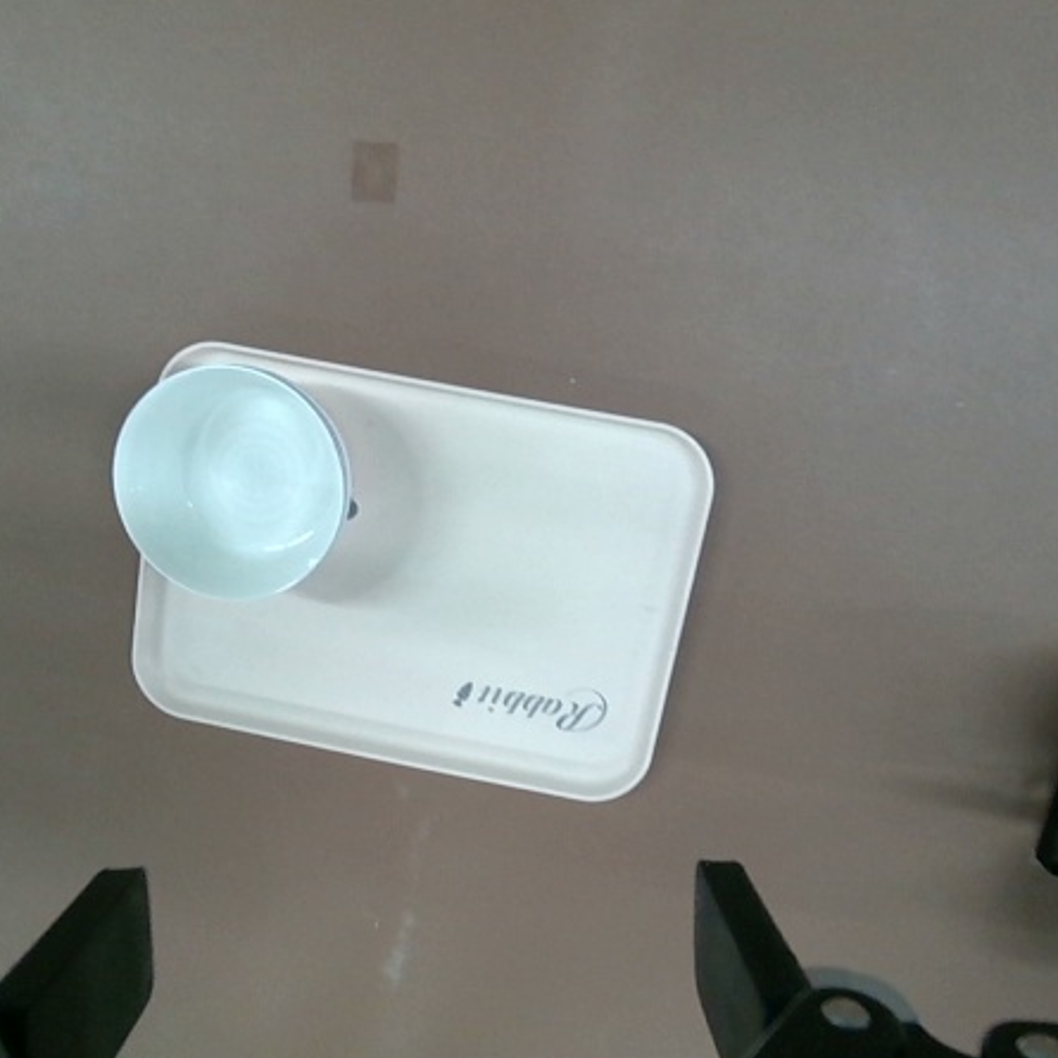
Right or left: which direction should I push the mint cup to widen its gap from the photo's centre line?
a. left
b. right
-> a
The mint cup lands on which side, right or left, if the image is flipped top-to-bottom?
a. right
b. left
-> b
